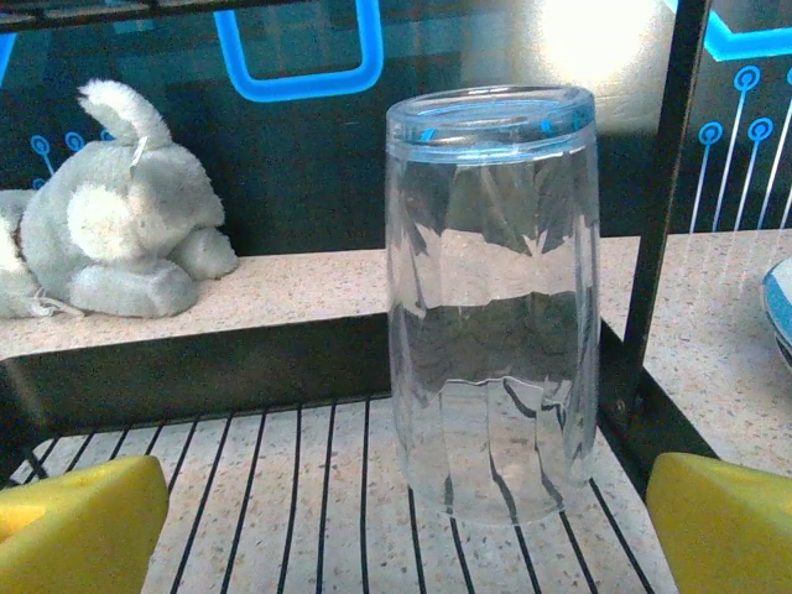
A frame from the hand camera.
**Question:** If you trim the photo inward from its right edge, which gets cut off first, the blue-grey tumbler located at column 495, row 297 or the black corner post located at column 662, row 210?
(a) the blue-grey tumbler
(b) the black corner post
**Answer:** b

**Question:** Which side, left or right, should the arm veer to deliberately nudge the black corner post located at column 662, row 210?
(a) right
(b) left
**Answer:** a

